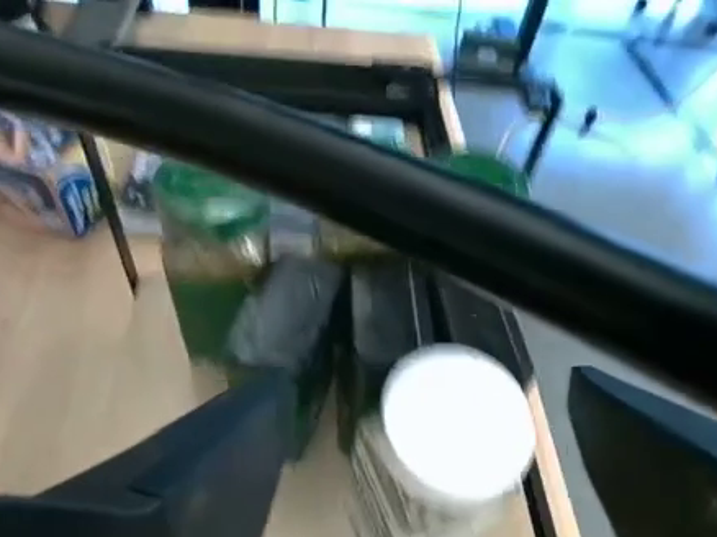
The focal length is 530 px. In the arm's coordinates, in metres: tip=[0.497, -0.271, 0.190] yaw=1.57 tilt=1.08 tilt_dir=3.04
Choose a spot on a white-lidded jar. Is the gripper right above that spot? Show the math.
White-lidded jar: pixel (446, 441)
Where the gripper would land: (389, 480)
Gap right in the picture ≈ 0.015 m
Gap up in the picture ≈ 0.010 m
Picture right, in the arm's axes = (cos(yaw), sin(yaw)) = (cos(1.57), sin(1.57)) = (0.001, 1.000)
Picture up, in the arm's axes = (-sin(yaw), cos(yaw)) = (-1.000, 0.001)
Move = gap right · picture right + gap up · picture up = 0.015 · (0.001, 1.000) + 0.010 · (-1.000, 0.001) = (-0.010, 0.015) m
New position = tip + move = (0.497, -0.271) + (-0.010, 0.015) = (0.487, -0.256) m
Distance to move = √((-0.010)² + 0.015²) = 0.018 m
Lined up (within 0.02 m)? 0.018 < 0.02, so yes
